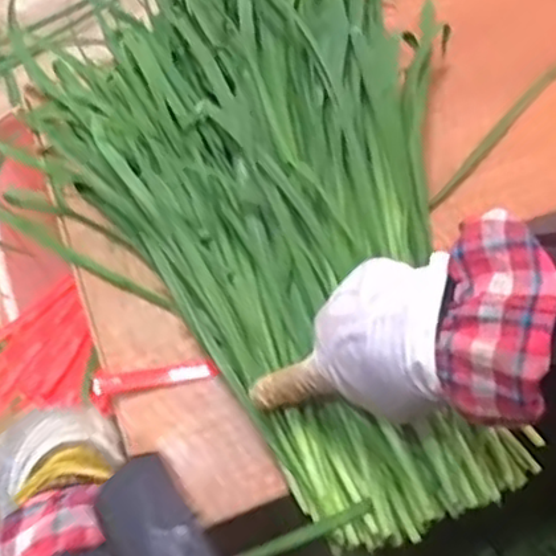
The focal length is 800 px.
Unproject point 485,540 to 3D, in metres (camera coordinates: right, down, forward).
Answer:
(0.189, 0.239, 0.747)

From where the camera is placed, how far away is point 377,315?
386 millimetres

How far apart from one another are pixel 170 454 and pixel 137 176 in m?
0.19

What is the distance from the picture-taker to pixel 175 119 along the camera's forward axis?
0.56 m

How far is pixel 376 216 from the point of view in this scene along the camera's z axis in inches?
19.74

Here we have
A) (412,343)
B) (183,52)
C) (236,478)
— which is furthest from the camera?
(183,52)

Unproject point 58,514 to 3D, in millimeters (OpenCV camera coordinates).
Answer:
(-92, 99, 349)

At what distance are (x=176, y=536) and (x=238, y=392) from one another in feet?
0.65

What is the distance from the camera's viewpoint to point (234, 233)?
516mm

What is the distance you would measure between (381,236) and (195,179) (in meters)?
0.13

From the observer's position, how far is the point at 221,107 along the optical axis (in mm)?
533

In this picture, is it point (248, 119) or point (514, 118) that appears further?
point (514, 118)

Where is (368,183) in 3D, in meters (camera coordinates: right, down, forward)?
(0.058, -0.060, 0.509)

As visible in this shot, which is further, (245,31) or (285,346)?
(245,31)

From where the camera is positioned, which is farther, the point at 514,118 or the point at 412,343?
the point at 514,118

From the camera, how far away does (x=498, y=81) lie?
0.61 metres

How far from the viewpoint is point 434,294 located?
1.190 ft

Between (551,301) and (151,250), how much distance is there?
0.31 meters

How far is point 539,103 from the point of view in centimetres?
60.2

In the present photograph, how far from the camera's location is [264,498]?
51.5cm

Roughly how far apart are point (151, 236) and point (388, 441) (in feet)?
0.71

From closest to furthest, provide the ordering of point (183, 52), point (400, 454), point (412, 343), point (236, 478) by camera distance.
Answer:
point (412, 343) → point (400, 454) → point (236, 478) → point (183, 52)

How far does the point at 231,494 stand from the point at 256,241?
0.16m
